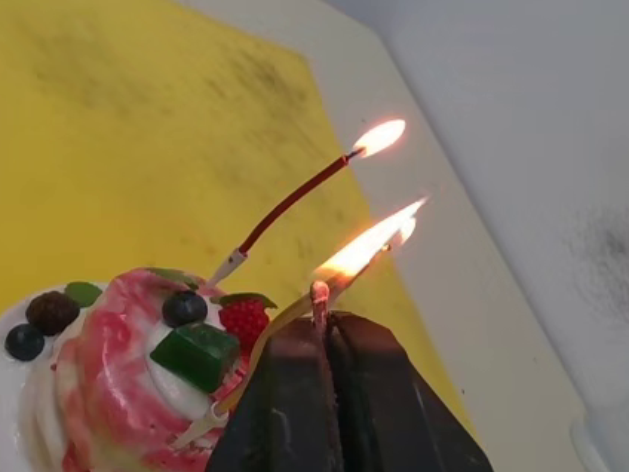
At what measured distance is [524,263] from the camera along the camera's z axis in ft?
2.294

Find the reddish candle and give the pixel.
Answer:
(290, 204)

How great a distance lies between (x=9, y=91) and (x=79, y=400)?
20.4 centimetres

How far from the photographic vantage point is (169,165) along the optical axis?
1.181 feet

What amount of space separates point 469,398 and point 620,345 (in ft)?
0.789

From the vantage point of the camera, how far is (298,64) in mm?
588

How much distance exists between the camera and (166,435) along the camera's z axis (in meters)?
0.170

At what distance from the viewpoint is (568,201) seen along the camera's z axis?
680mm

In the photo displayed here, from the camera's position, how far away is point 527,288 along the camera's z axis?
27.16 inches

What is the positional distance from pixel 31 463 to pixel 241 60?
400mm

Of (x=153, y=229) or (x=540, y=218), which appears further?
(x=540, y=218)

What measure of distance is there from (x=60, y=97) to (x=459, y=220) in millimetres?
475

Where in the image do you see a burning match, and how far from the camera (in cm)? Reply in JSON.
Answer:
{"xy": [318, 296], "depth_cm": 10.7}

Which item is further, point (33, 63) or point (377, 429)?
point (33, 63)

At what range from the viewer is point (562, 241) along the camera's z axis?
0.675 metres

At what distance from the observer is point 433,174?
0.713 meters

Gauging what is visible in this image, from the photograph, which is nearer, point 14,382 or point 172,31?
point 14,382

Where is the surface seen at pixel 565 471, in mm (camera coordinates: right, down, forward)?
(219, 205, 506)

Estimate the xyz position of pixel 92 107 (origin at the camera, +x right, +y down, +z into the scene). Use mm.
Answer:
(-134, -77, 345)
